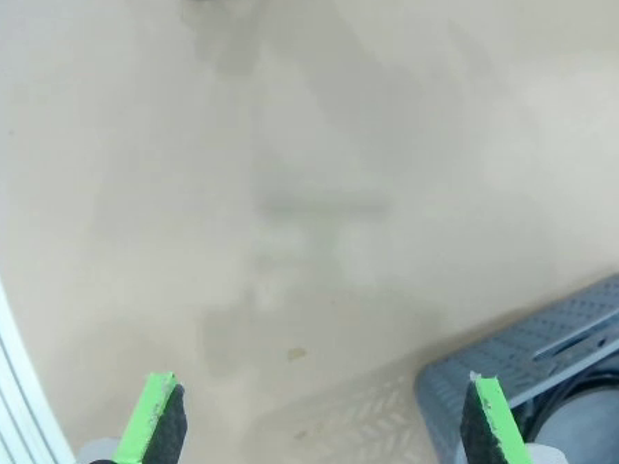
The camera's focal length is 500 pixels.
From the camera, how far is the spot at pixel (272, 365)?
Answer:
33.0 cm
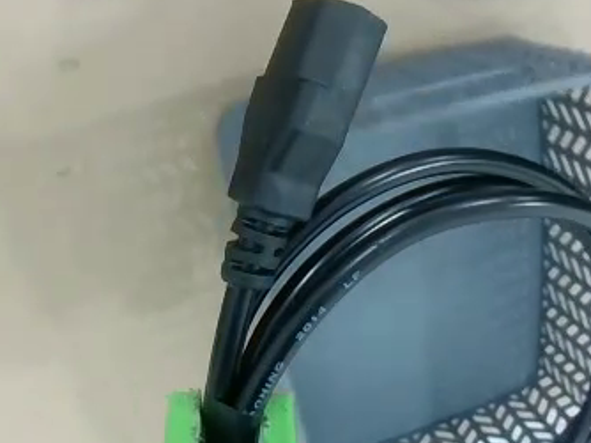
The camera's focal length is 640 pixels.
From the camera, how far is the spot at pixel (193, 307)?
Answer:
38.5 cm
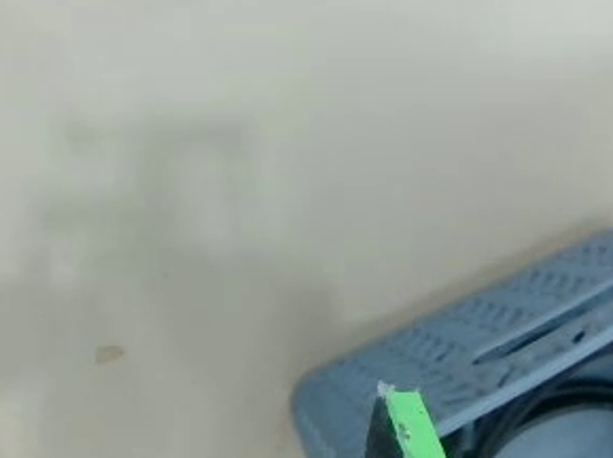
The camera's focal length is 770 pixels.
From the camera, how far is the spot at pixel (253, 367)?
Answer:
34.3 cm
